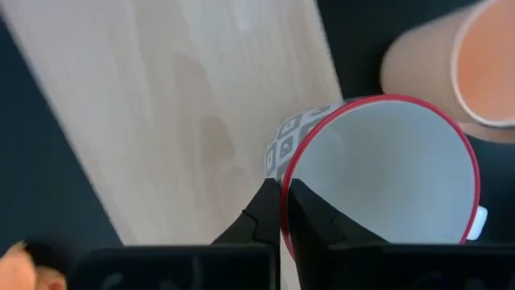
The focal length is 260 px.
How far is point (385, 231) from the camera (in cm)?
13.3
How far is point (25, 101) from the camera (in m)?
0.211
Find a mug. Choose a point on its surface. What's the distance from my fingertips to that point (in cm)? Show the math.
Where the fingertips would meet: pixel (283, 193), depth ≈ 11.0 cm
Mug: pixel (376, 150), depth ≈ 13.9 cm
Ahead = object depth - fingertip depth = 13.9 - 11.0 = 2.9 cm
Right of the fingertips ≈ 5.3 cm
Down from the fingertips ≈ -1.8 cm
Distance = √(ahead² + right² + down²) = √(2.9² + 5.3² + (-1.8)²) = 6.3 cm
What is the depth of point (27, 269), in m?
0.211
